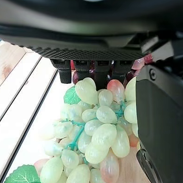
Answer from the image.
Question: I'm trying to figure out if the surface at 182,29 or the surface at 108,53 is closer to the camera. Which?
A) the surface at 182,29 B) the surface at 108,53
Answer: A) the surface at 182,29

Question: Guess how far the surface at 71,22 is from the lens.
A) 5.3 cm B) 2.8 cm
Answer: A) 5.3 cm

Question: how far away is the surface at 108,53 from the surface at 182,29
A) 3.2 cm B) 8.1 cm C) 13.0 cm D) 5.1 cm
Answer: A) 3.2 cm

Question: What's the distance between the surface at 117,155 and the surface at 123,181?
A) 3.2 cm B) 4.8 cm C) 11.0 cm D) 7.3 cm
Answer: B) 4.8 cm

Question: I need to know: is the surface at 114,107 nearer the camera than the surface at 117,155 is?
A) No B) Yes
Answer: A) No

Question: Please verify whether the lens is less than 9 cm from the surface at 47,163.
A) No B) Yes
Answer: A) No

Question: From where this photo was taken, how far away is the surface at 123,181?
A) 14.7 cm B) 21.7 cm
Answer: A) 14.7 cm

